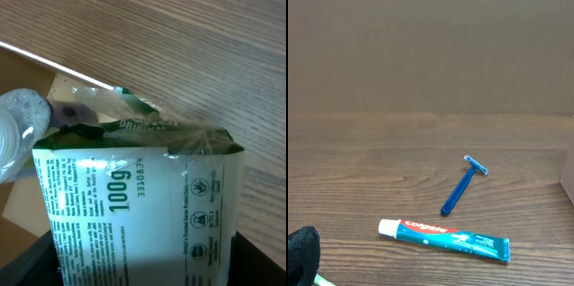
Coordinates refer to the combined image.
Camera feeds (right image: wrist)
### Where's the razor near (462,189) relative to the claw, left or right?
Right

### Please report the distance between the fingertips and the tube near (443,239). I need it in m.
About 0.196 meters

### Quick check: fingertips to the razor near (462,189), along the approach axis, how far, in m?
About 0.230 meters

